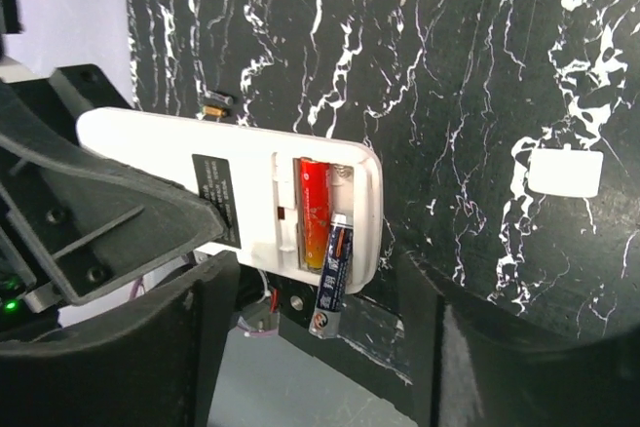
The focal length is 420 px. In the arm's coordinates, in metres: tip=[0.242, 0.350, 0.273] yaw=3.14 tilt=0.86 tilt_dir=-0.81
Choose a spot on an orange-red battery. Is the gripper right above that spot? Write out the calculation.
Orange-red battery: at (315, 171)
Spot straight below the gripper: (316, 259)
Gap right in the image ≈ 0.003 m
Gap up in the image ≈ 0.033 m
Image right, in the arm's axes = (cos(yaw), sin(yaw)) = (cos(3.14), sin(3.14)) = (-1.000, 0.002)
Image up, in the arm's axes = (-sin(yaw), cos(yaw)) = (-0.002, -1.000)
Move = gap right · image right + gap up · image up = 0.003 · (-1.000, 0.002) + 0.033 · (-0.002, -1.000) = (-0.003, -0.033) m
New position = tip + move = (0.242, 0.350) + (-0.003, -0.033) = (0.239, 0.317) m
Distance to move = √((-0.003)² + (-0.033)²) = 0.033 m
Lined up (within 0.02 m)? 0.033 ≥ 0.02, so no
